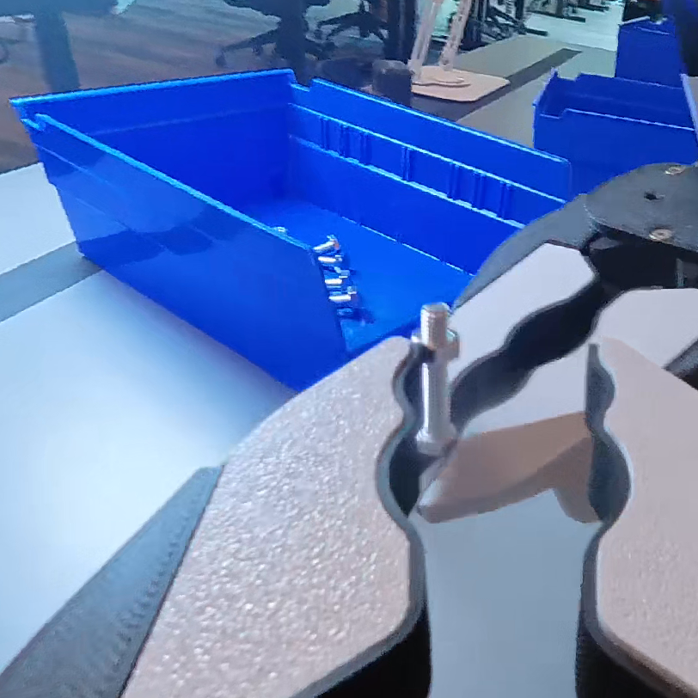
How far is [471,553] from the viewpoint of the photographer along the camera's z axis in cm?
30.0

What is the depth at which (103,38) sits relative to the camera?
15.268 feet

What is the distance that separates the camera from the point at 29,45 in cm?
400.9

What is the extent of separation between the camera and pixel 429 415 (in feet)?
0.495

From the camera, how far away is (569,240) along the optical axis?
0.206 m

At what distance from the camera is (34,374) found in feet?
1.398

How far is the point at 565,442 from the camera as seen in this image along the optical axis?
0.148 metres

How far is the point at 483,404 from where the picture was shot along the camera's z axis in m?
0.176
